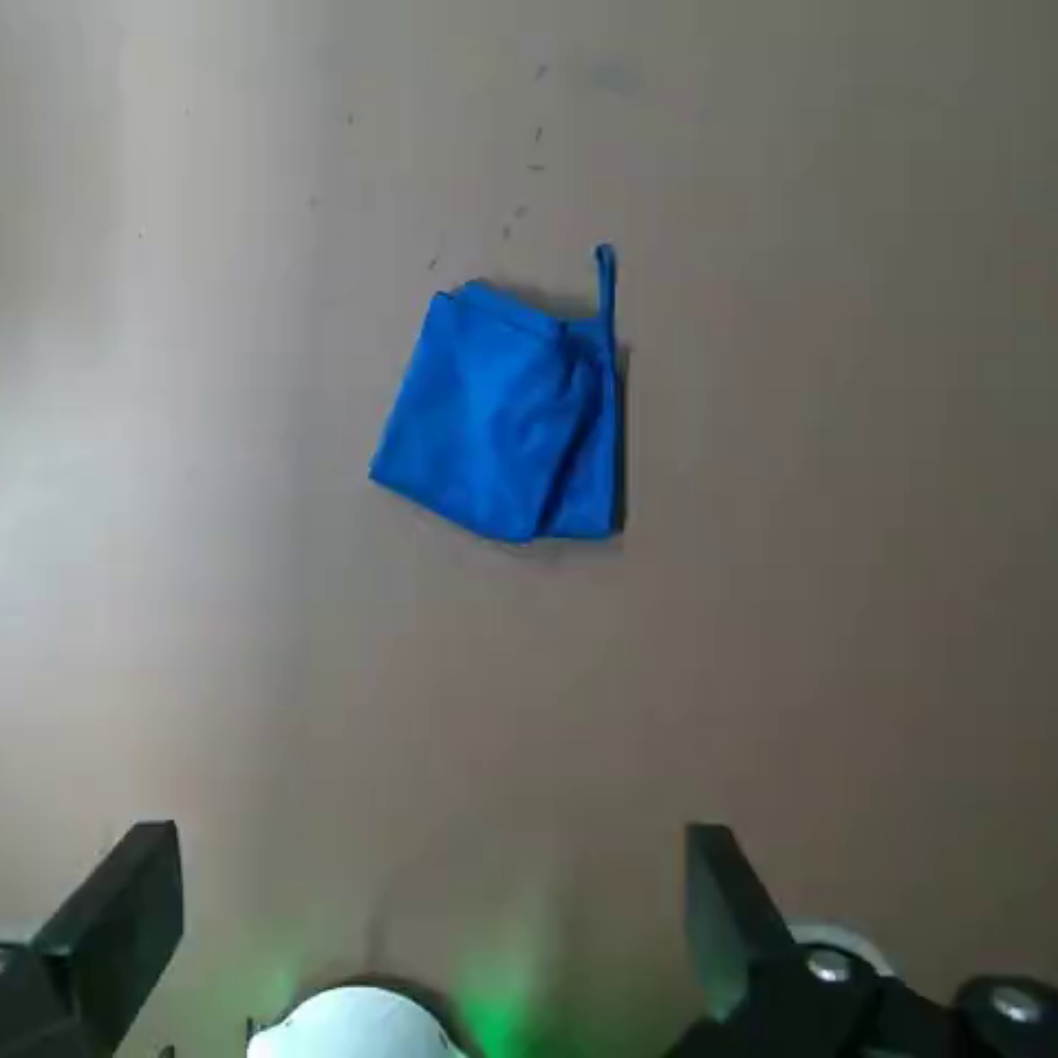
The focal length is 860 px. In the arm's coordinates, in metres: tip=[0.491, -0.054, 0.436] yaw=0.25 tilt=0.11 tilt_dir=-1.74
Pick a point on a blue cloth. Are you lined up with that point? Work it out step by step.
Blue cloth: pixel (508, 417)
Where the gripper would land: (501, 482)
Gap right in the picture ≈ 0.005 m
Gap up in the picture ≈ 0.042 m
Picture right, in the arm's axes = (cos(yaw), sin(yaw)) = (cos(0.25), sin(0.25)) = (0.969, 0.247)
Picture up, in the arm's axes = (-sin(yaw), cos(yaw)) = (-0.247, 0.969)
Move = gap right × picture right + gap up × picture up = 0.005 × (0.969, 0.247) + 0.042 × (-0.247, 0.969) = (-0.006, 0.042) m
New position = tip + move = (0.491, -0.054) + (-0.006, 0.042) = (0.485, -0.012) m
Length of the move = √((-0.006)² + 0.042²) = 0.042 m
Lined up (within 0.02 m)? 0.042 ≥ 0.02, so no
